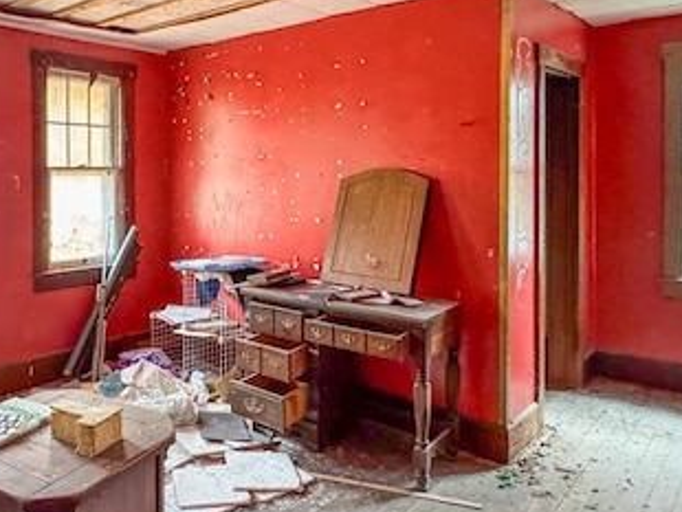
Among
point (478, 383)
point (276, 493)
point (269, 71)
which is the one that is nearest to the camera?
point (276, 493)

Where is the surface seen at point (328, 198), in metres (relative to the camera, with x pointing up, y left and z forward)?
(0.38, 0.11, 4.10)

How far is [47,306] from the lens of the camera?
4.15 m

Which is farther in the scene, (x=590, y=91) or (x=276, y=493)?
(x=590, y=91)

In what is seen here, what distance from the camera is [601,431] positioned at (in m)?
4.10

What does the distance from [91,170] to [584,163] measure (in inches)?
139

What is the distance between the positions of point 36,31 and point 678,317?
4.77 metres

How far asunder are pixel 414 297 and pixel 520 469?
998mm

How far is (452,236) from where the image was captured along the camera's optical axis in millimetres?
3645

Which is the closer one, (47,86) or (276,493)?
(276,493)

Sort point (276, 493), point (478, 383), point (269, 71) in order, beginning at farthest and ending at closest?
point (269, 71), point (478, 383), point (276, 493)

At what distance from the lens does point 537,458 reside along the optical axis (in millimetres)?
3662

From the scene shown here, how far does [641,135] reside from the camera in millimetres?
4723

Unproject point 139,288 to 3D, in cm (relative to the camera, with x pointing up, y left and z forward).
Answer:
(-27, 166, 489)

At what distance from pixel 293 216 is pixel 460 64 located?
1.43 m

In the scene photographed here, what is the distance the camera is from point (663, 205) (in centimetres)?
471

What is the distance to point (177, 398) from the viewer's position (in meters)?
3.66

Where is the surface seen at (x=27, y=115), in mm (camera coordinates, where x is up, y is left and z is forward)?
(966, 2143, 3896)

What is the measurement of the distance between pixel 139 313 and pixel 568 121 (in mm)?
3471

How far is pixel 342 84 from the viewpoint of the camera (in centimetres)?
397

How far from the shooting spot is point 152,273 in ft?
16.4

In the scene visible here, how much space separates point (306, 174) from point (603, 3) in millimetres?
2042

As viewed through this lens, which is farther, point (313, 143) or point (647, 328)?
point (647, 328)
